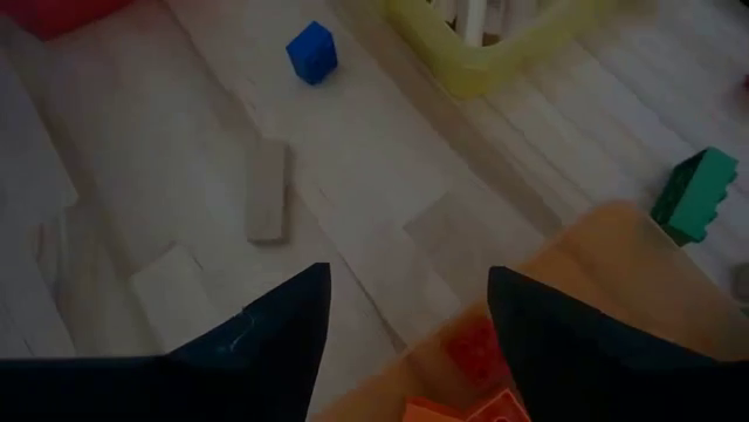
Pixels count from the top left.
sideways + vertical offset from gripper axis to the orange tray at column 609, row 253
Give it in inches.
The gripper should go 5.8in right and 2.4in down.
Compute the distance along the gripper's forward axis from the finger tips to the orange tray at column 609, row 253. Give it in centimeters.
13.8cm ahead.
